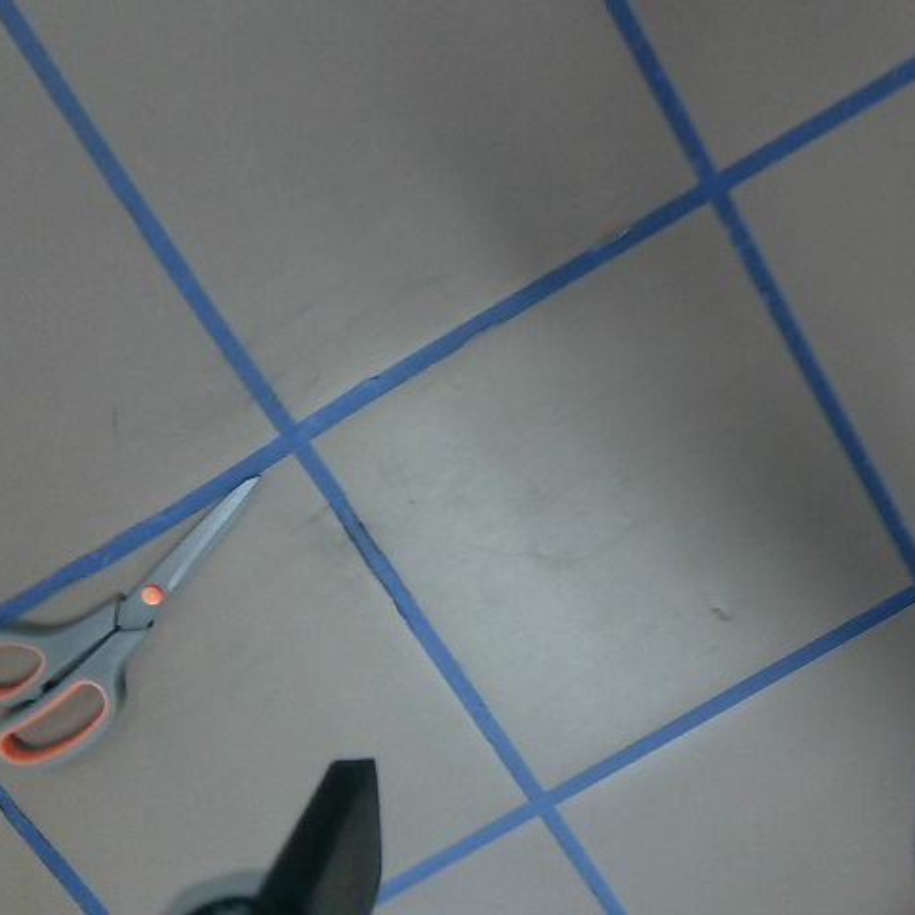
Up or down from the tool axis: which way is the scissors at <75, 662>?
down
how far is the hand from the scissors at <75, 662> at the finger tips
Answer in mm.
roughly 399 mm
